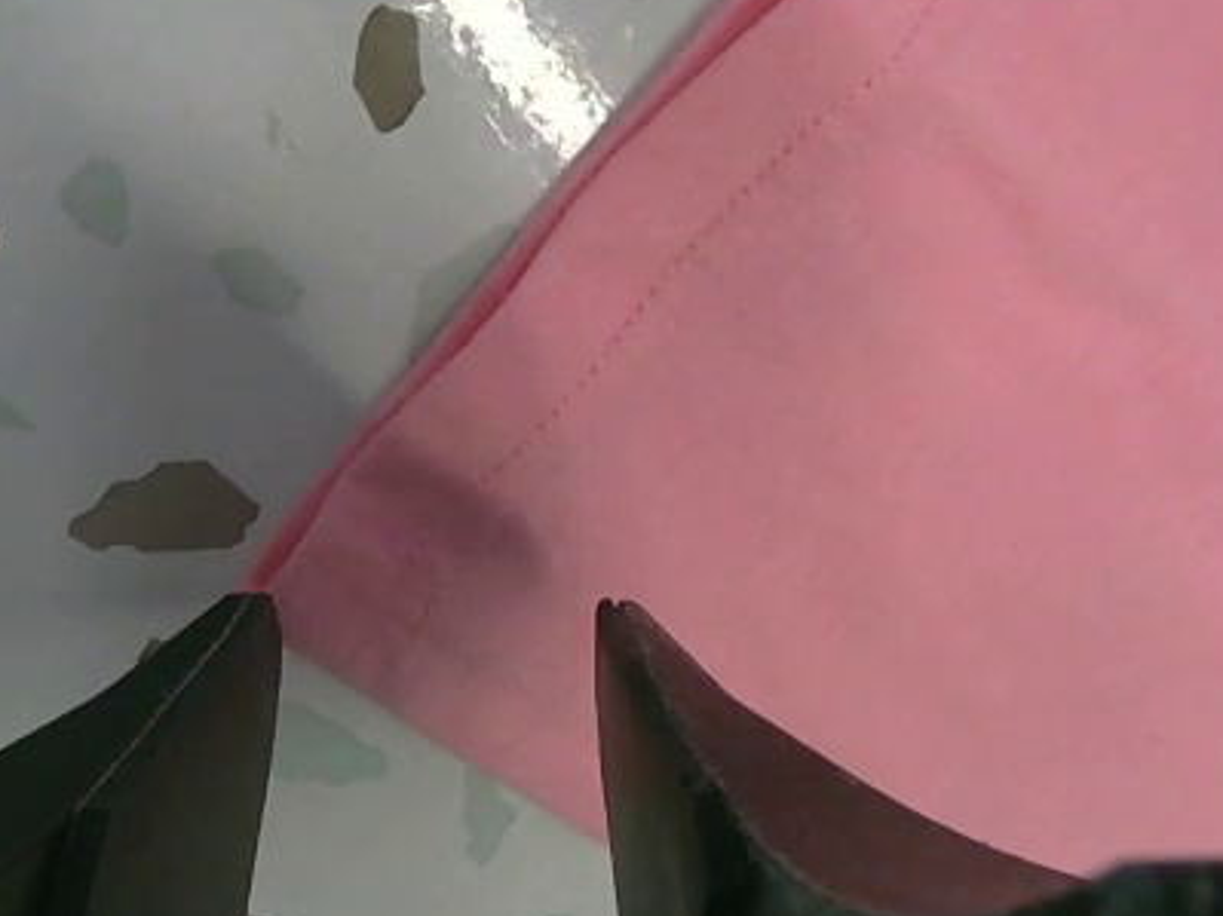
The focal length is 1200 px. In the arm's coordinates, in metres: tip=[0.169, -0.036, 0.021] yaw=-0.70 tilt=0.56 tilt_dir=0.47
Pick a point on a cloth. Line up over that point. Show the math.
Cloth: pixel (979, 350)
Spot straight below the gripper: (410, 577)
Gap right in the image ≈ 0.084 m
Gap up in the image ≈ 0.026 m
Image right, in the arm's axes = (cos(yaw), sin(yaw)) = (cos(-0.70), sin(-0.70)) = (0.765, -0.644)
Image up, in the arm's axes = (-sin(yaw), cos(yaw)) = (0.644, 0.765)
Move = gap right × image right + gap up × image up = 0.084 × (0.765, -0.644) + 0.026 × (0.644, 0.765) = (0.081, -0.034) m
Target = tip + move = (0.169, -0.036) + (0.081, -0.034) = (0.250, -0.070) m
Length of the move = √(0.081² + (-0.034)²) = 0.088 m
Lined up before the move (within 0.02 m)? 0.088 ≥ 0.02, so no
